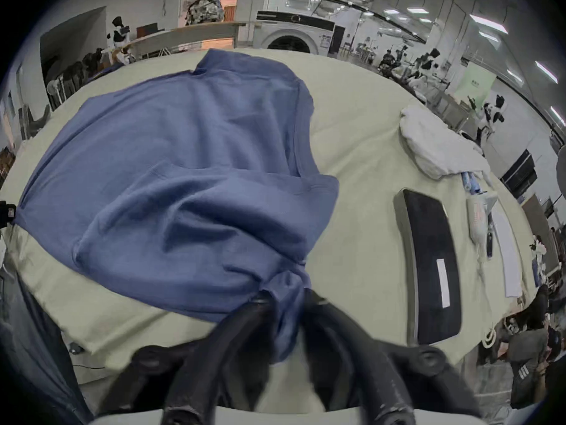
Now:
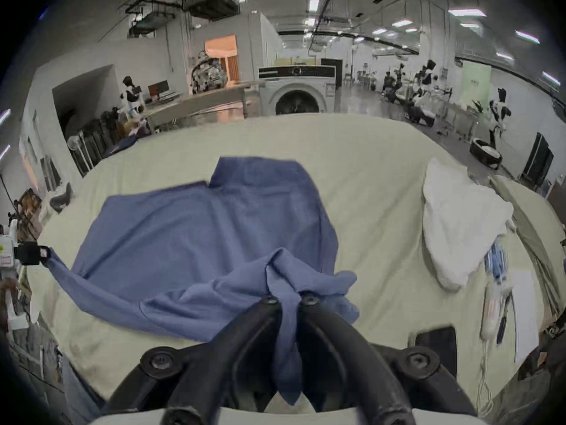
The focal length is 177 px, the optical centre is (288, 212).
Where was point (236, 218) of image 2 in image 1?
[216, 87]
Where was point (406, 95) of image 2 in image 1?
[402, 74]
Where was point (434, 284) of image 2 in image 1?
[413, 166]
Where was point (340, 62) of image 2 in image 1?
[342, 29]
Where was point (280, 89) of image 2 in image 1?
[275, 32]
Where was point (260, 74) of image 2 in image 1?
[258, 16]
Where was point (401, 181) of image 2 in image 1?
[382, 101]
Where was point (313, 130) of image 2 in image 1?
[302, 58]
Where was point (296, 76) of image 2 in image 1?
[294, 23]
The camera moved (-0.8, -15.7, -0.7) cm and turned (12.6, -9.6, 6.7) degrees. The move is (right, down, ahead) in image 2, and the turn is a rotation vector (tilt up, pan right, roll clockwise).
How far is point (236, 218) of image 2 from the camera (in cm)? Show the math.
Match in image 1: (216, 87)
Lens distortion: too large to triangulate
Depth: about 31.6 cm
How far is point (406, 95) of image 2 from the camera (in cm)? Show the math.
Match in image 1: (402, 74)
Lens distortion: too large to triangulate
Depth: about 442.6 cm
